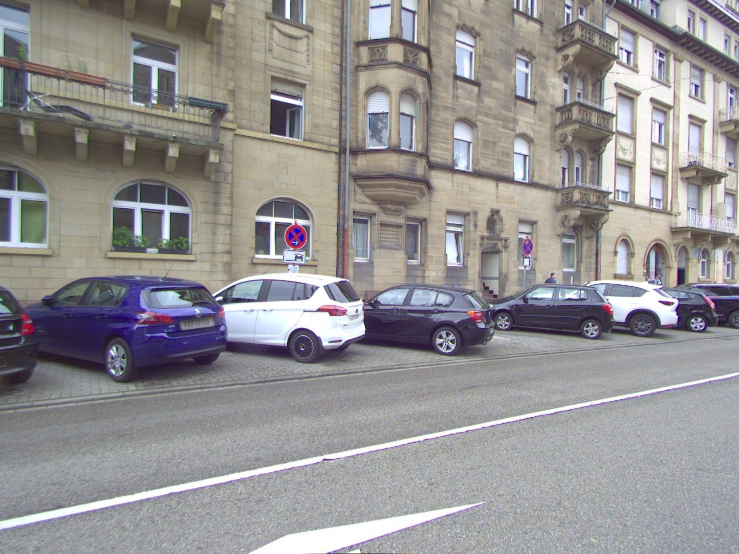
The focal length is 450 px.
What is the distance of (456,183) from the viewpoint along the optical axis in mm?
18296

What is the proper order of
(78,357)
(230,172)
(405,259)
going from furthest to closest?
(405,259) → (230,172) → (78,357)

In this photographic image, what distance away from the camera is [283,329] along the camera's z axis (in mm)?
8476

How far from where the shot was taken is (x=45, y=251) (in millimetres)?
10793

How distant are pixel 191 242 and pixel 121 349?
6.57 m

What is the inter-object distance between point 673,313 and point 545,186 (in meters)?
8.49

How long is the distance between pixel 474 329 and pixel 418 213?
8.54 metres

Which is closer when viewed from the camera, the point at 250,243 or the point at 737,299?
the point at 250,243

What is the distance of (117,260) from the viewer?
11.6m

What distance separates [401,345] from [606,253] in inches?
721

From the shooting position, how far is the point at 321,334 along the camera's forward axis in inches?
325

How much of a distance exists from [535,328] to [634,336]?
9.15 ft

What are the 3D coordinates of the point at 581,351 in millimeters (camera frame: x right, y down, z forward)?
(4866, 1648, 10534)

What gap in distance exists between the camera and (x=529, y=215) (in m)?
20.7

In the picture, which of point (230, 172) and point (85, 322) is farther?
point (230, 172)

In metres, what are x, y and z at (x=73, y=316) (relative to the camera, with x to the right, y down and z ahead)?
(-4.60, 0.58, 6.97)

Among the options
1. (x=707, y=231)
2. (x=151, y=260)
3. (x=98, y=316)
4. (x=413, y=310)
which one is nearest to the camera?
(x=98, y=316)

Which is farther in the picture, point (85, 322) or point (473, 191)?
point (473, 191)

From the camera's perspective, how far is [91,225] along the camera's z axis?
1125 cm

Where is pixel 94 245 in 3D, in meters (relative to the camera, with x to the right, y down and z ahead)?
(-6.91, -0.75, 11.31)

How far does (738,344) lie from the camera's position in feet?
41.1

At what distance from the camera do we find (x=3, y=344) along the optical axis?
5.59 m

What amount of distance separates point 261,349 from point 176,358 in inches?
63.4
